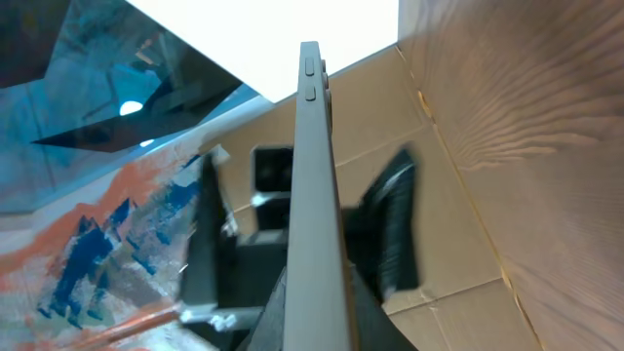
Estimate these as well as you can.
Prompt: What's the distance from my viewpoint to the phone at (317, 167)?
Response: 9.4 centimetres

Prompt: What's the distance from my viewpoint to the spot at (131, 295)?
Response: 96.1 centimetres

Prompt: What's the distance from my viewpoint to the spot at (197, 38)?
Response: 53.8 centimetres

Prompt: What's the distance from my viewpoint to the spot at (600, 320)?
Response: 36.3 centimetres

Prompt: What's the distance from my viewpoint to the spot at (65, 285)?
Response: 102.3 centimetres

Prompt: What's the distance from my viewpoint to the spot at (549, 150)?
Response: 30.7 centimetres

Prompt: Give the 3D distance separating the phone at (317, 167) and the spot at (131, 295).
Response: 109.2 centimetres

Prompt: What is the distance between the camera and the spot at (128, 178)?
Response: 95.7 centimetres

